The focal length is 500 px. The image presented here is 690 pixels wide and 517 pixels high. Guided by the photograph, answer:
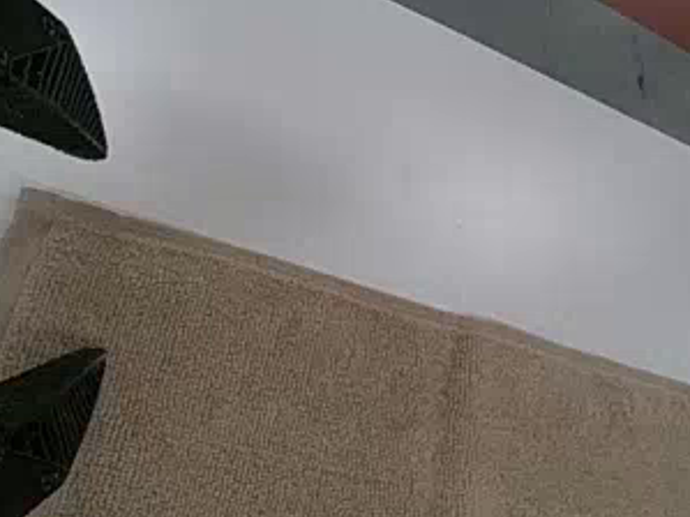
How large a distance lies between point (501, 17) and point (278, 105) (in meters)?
1.70

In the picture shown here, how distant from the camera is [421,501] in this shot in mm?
220

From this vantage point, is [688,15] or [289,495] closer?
[289,495]

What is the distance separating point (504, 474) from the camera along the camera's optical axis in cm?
24.1

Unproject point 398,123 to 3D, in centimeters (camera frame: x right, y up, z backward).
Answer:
(2.8, 7.4, -27.6)

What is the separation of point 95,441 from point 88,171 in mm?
108

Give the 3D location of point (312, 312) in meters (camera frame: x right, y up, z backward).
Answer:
(-0.015, -0.024, -0.224)

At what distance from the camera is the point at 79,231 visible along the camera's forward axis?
190 millimetres

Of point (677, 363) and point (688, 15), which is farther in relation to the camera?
point (688, 15)

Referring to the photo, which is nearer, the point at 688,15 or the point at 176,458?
the point at 176,458

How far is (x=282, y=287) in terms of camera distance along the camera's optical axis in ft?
0.73

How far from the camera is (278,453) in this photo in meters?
0.20

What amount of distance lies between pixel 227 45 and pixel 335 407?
182 millimetres

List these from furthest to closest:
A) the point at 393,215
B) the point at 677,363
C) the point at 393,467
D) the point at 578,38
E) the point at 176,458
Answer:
the point at 578,38
the point at 677,363
the point at 393,215
the point at 393,467
the point at 176,458

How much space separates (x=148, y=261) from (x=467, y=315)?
0.514ft

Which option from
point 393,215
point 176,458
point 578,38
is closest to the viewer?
point 176,458

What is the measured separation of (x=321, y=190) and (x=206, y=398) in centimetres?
11.1

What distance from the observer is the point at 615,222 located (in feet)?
1.07

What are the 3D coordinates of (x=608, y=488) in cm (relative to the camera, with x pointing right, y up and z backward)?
(13.1, -11.6, -26.6)

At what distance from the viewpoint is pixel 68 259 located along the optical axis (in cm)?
18.5

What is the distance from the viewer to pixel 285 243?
22.8cm

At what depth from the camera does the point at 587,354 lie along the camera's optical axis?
286 millimetres

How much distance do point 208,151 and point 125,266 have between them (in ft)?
0.22
